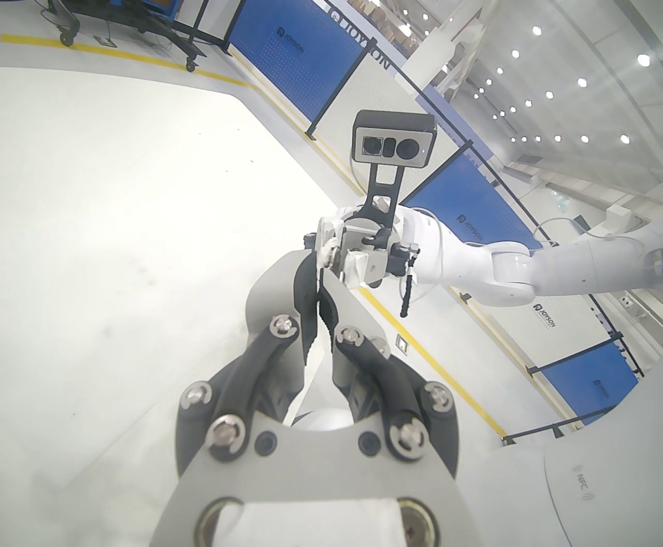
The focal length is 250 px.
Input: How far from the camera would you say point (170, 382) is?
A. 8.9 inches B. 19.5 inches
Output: A
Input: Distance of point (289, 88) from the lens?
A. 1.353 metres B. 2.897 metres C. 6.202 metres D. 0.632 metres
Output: B
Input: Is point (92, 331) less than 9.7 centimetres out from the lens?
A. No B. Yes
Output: A
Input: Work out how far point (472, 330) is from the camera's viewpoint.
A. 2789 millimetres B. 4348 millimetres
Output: A
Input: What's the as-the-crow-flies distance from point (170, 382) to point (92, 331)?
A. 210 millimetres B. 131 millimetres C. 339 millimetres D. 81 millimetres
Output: D
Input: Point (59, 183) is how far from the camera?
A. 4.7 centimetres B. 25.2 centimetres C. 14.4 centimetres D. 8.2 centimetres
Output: B
